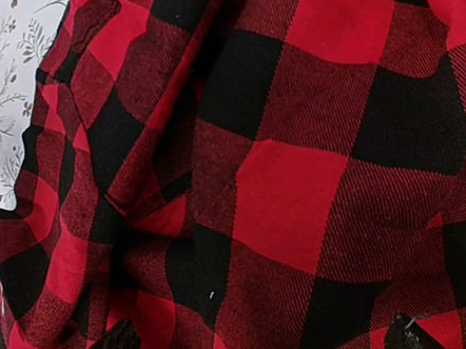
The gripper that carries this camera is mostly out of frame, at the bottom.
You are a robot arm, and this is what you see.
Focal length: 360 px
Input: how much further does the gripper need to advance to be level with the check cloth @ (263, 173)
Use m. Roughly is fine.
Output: 0.04m
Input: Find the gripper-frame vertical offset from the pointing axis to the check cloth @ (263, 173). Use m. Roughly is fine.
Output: up 0.03m
